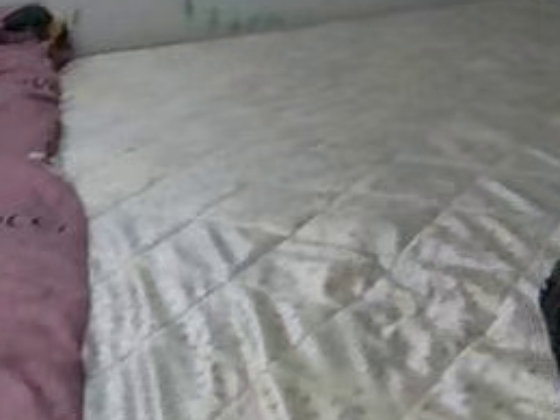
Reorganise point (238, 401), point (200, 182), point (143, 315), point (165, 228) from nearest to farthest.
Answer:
point (238, 401) → point (143, 315) → point (165, 228) → point (200, 182)

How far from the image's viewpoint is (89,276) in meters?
0.699

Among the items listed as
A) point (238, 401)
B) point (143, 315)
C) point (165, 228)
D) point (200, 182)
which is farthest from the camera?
point (200, 182)

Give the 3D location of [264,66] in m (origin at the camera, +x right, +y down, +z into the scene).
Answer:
(-0.023, -0.205, 1.268)

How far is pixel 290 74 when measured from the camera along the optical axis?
3.966ft

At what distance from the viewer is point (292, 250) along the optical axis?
28.40 inches

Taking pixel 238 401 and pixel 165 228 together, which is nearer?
pixel 238 401

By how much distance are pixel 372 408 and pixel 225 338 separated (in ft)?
0.407

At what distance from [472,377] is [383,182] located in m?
0.317

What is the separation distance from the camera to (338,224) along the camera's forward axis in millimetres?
759

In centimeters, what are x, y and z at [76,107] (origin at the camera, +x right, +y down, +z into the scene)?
(-26.9, -13.5, 114.7)

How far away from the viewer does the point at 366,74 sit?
46.44 inches

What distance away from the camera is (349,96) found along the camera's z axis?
109.7 centimetres

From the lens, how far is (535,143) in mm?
901

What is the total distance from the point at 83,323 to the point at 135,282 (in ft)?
0.254

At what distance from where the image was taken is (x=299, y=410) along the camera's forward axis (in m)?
0.526

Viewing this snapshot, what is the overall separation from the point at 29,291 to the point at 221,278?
0.487ft

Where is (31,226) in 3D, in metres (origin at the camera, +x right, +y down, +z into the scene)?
(-0.214, 0.014, 0.742)

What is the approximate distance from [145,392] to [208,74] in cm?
75.9

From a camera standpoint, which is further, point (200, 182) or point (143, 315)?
point (200, 182)

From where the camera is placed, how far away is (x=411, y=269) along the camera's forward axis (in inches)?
26.72

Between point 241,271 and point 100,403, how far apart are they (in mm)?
186
